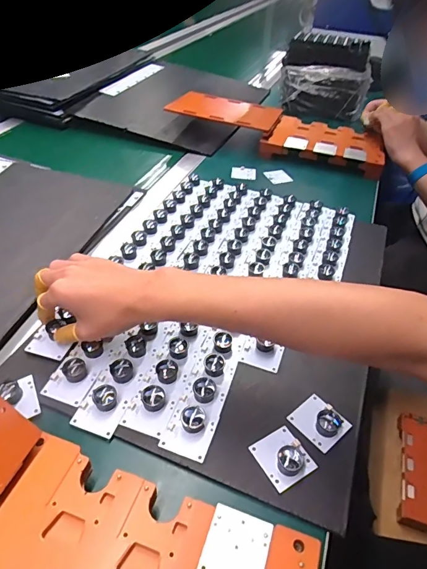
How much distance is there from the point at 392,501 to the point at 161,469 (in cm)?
70.5

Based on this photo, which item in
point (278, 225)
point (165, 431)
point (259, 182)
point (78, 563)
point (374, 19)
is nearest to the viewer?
point (78, 563)

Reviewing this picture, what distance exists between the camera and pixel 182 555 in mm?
281

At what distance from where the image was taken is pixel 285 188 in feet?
2.549

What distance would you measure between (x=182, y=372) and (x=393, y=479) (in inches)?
27.59

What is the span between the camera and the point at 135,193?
2.247 ft

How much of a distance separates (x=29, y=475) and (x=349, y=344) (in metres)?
0.275

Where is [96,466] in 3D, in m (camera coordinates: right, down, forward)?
(-0.104, 0.162, 0.356)

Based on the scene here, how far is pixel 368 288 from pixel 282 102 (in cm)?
82.9

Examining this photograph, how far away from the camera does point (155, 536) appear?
29.0 cm

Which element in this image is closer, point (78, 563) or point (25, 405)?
point (78, 563)

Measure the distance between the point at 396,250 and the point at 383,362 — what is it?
611mm

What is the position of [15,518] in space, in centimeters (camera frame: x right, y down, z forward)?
(-14.5, 17.1, 29.2)

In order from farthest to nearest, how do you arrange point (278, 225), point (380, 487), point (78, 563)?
1. point (380, 487)
2. point (278, 225)
3. point (78, 563)

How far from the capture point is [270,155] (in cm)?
81.8

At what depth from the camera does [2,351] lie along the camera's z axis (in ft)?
1.414

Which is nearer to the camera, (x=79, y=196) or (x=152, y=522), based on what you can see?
(x=152, y=522)

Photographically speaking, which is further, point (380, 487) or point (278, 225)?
point (380, 487)

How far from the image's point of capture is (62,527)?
0.291m

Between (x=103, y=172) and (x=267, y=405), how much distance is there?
2.021 ft

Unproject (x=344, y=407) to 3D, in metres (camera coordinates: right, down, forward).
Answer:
(0.133, 0.125, 0.404)

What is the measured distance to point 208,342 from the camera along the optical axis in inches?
17.87

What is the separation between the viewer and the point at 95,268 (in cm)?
39.4
